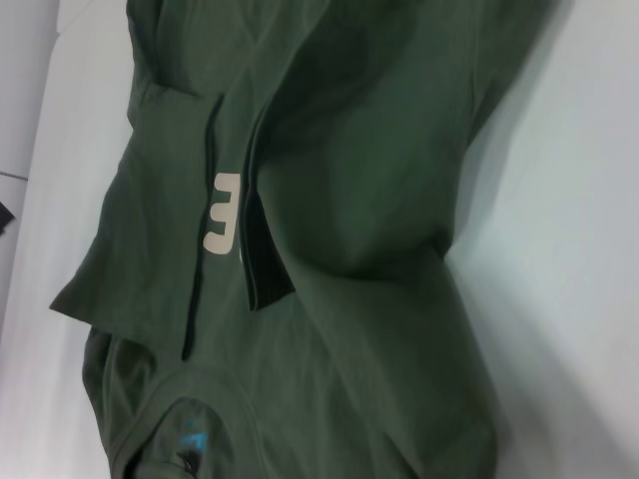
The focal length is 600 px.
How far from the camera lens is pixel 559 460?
0.200 meters

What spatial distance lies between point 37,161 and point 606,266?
78.8cm

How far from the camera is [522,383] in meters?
0.215

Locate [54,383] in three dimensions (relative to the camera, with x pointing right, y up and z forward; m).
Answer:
(-0.267, -0.139, 0.602)

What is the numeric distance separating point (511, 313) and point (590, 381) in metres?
0.036

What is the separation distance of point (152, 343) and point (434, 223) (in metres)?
0.255

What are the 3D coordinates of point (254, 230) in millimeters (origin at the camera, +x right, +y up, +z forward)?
(-36, 6, 302)

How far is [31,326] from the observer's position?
0.701 m

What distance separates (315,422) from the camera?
11.13 inches

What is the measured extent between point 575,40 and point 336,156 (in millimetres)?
114

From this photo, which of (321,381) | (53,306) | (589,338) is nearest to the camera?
(589,338)

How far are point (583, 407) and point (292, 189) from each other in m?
0.151

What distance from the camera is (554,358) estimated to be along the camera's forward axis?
8.15 inches

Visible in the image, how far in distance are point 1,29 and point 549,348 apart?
888mm

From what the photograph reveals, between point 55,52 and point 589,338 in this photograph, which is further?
point 55,52

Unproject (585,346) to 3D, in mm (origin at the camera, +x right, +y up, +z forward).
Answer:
(85, -34, 200)

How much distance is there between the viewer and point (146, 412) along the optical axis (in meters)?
0.419

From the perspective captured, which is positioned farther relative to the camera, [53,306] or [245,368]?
[53,306]

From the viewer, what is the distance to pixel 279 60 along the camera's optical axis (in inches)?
14.68

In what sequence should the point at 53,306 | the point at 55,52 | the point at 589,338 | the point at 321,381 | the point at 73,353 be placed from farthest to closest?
1. the point at 55,52
2. the point at 73,353
3. the point at 53,306
4. the point at 321,381
5. the point at 589,338

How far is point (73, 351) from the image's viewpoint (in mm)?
577

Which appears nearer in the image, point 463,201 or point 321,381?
point 463,201

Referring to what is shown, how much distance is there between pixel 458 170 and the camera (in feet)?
0.814
